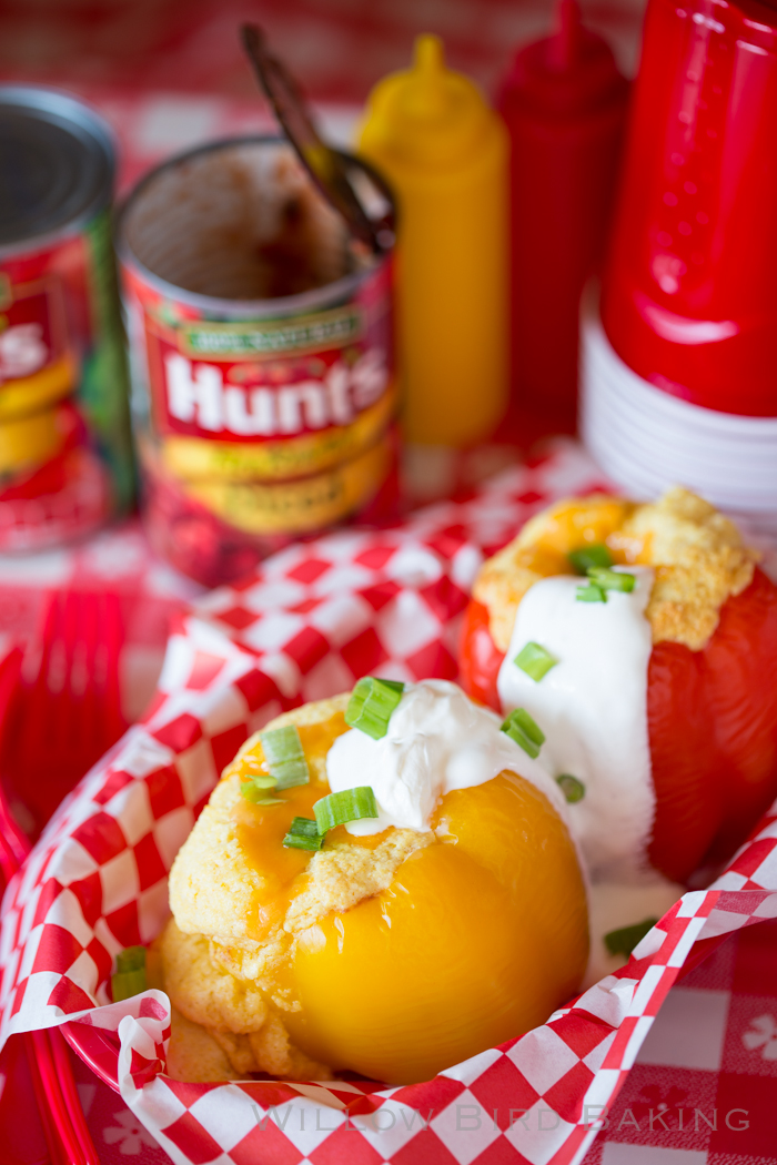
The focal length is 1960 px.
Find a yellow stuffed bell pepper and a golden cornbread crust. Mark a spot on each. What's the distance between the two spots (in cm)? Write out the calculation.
Yellow stuffed bell pepper: pixel (373, 893), depth ≈ 42.9 cm
Golden cornbread crust: pixel (242, 949), depth ≈ 43.3 cm
Offset in the image plane ≈ 3.2 cm
Depth offset = 43.3 - 42.9 = 0.4 cm
Distance = √(offset in the image plane² + depth offset²) = √(3.2² + 0.4²) = 3.2 cm
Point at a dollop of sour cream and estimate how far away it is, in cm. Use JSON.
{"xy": [593, 711], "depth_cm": 46.2}
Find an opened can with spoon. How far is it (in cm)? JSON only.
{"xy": [252, 354], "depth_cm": 53.0}
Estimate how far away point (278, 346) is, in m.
0.530
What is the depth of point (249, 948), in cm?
43.1
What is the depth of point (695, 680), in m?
0.467
